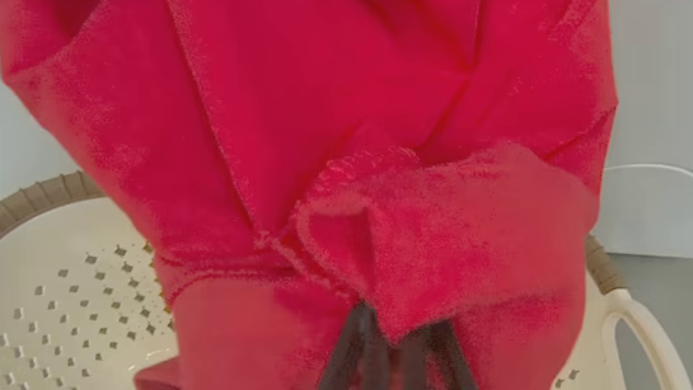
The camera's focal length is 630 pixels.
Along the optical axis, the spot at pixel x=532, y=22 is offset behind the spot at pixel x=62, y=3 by 0.030 meters.
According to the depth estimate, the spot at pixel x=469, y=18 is 0.163 meters from the camera.
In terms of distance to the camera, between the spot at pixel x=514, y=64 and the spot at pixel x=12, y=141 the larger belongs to the spot at pixel x=12, y=141.
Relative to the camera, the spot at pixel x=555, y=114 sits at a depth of 0.169 meters.
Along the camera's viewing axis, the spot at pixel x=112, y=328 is 0.338 meters out.
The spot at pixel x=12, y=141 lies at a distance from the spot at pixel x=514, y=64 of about 0.247 meters.
